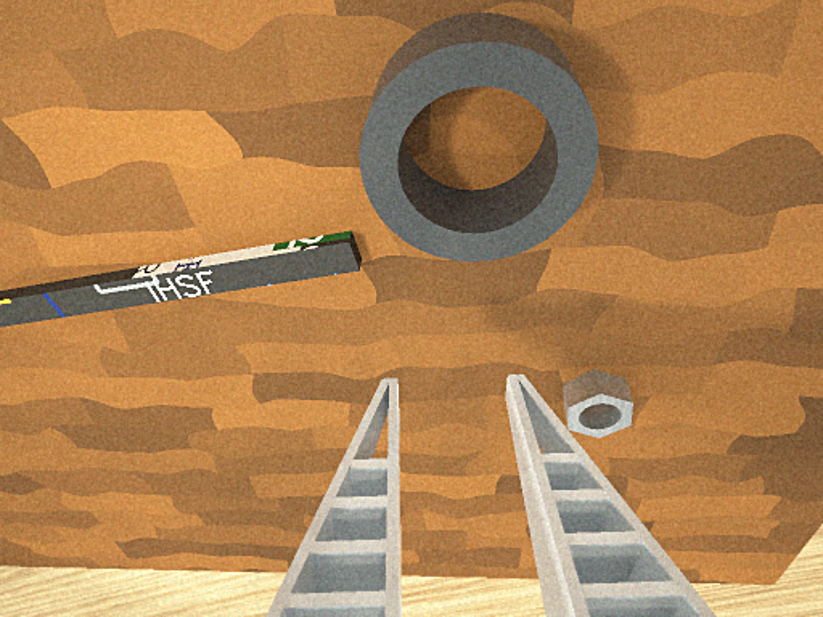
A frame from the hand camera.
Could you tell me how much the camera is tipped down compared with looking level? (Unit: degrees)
Approximately 49°.

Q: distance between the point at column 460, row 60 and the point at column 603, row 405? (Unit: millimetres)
Approximately 127 millimeters.

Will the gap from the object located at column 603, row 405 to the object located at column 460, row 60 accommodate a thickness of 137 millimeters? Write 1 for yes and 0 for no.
0

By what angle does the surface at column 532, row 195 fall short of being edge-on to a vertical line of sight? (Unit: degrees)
Approximately 0°.

